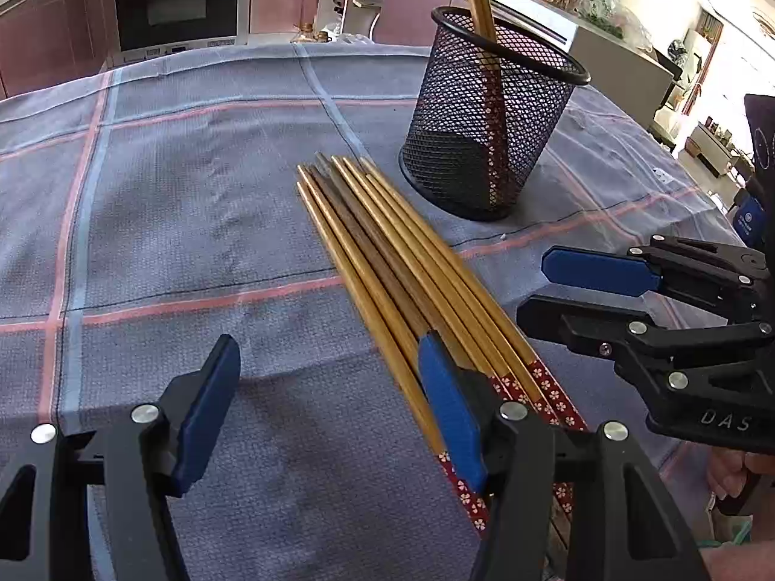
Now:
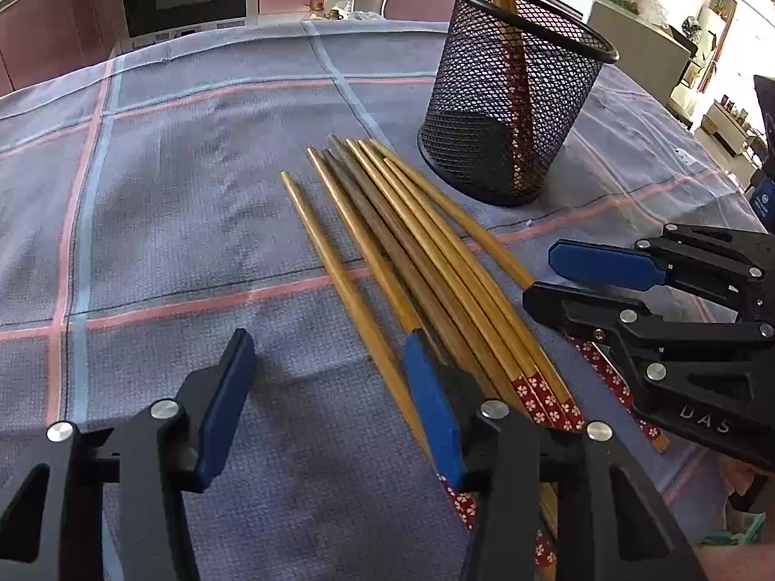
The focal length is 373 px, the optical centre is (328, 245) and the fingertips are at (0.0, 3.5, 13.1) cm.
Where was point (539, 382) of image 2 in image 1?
[512, 382]
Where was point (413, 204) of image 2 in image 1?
[393, 217]
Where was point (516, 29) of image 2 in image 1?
[492, 54]
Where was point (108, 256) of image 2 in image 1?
[104, 257]
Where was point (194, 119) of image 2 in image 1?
[188, 133]
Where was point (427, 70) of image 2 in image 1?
[409, 93]
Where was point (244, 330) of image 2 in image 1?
[229, 336]
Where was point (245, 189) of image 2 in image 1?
[236, 200]
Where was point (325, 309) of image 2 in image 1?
[310, 312]
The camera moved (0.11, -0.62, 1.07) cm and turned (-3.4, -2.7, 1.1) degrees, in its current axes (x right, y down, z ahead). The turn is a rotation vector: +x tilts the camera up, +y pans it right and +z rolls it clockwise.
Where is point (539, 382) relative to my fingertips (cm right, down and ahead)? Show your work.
In image 1: (512, 382)
Lens distortion: too large to triangulate
Depth by eye ≈ 11.9 cm
Right of the camera ≈ 8.1 cm
Down from the camera ≈ 5.3 cm
From the fingertips = (right, down, depth) - fingertips = (8.1, 5.3, 11.9) - (0.0, 3.5, 13.1) = (8.1, 1.8, -1.2) cm
Would the fingertips close on that exact spot? no
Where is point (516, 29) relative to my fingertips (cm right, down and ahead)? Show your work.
In image 1: (492, 54)
Lens distortion: too large to triangulate
Depth by eye ≈ 11.6 cm
Right of the camera ≈ 7.5 cm
Down from the camera ≈ -8.6 cm
From the fingertips = (right, down, depth) - fingertips = (7.5, -8.6, 11.6) - (0.0, 3.5, 13.1) = (7.5, -12.1, -1.5) cm
Would the fingertips close on that exact spot? no
